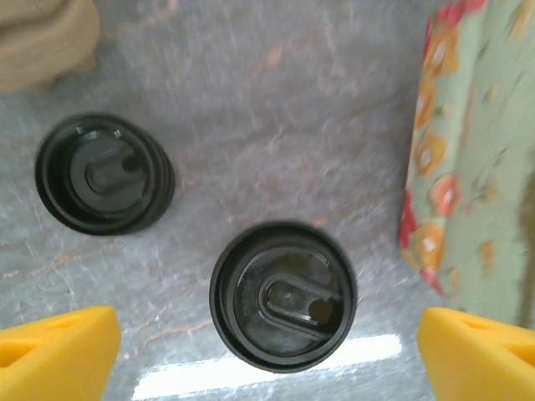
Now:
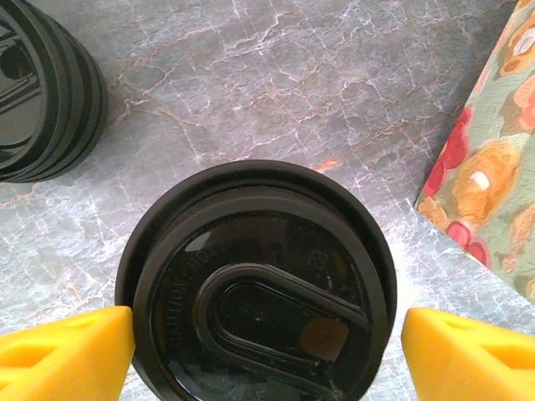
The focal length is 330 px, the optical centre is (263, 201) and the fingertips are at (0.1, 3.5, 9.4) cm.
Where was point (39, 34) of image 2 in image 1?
[154, 150]
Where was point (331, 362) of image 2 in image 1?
[325, 323]
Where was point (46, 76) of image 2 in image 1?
[155, 173]
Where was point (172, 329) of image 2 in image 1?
[245, 305]
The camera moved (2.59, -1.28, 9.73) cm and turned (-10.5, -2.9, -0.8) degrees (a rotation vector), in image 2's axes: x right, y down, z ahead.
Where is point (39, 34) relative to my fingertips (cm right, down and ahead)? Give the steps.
Same point in image 1: (154, 150)
Lens distortion: small
Without the rotation = (154, 150) rotated by (10.5, 2.9, 0.8) degrees = (169, 85)
Parallax in x = 169 - 39 = 130 px
Pixels from centre = 169 - 263 = -94 px
Depth = (focal length × move right - pixels from centre × move ahead) / parallax = (330 × 2.59 - (-94) × 9.73) / 130 = (854.7 - (-914.62)) / 130 = 1769.32 / 130 = 13.6 cm
Right of the camera = (x - centre x) × depth / focal length = (39 - 263) × 13.6 / 330 = -9.2 cm
Down from the camera = (y - centre y) × depth / focal length = (34 - 201) × 13.6 / 330 = -6.9 cm
Offset = (right, down, depth) - fingertips = (-9.2, -6.9, 13.6) - (0.1, 3.5, 9.4) = (-9.3, -10.4, 4.2) cm
Between the fingers? no
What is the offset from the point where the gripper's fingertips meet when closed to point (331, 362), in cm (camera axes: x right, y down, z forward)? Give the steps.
Same point in image 1: (325, 323)
Lens distortion: small
Without the rotation = (325, 323) rotated by (10.5, 2.9, 0.8) degrees = (338, 260)
Parallax in y = 260 - 362 = -102 px
Pixels from centre = 260 - 201 = 59 px
Depth = (focal length × move down - pixels from centre × move ahead) / parallax = (330 × (-1.28) - 59 × 9.73) / (-102) = (-422.4 - 574.07) / (-102) = -996.47 / (-102) = 9.8 cm
Right of the camera = (x - centre x) × depth / focal length = (331 - 263) × 9.8 / 330 = 2.0 cm
Down from the camera = (y - centre y) × depth / focal length = (362 - 201) × 9.8 / 330 = 4.8 cm
Offset = (right, down, depth) - fingertips = (2.0, 4.8, 9.8) - (0.1, 3.5, 9.4) = (1.9, 1.3, 0.4) cm
Between the fingers? maybe
